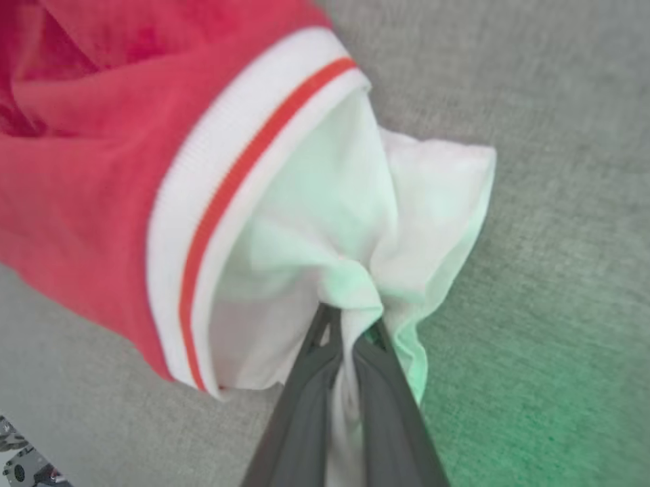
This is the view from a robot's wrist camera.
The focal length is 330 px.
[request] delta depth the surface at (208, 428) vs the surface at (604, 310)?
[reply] It's 41mm deeper.
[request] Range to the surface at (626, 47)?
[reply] I'd say 76mm.
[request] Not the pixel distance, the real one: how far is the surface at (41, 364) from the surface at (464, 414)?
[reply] The distance is about 189mm.
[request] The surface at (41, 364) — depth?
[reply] It's 162mm away.
